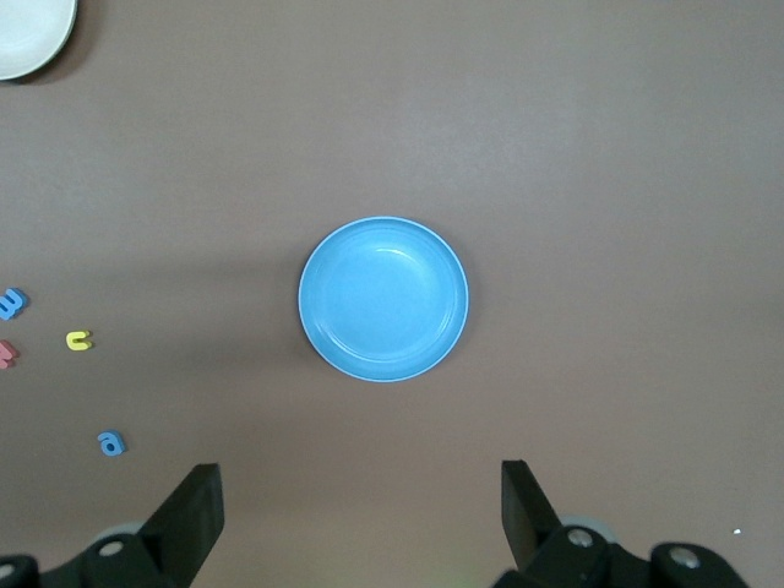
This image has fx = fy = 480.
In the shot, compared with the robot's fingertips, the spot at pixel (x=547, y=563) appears lower.
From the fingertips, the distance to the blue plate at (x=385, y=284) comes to 411 millimetres.
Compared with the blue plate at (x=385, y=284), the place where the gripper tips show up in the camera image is lower.
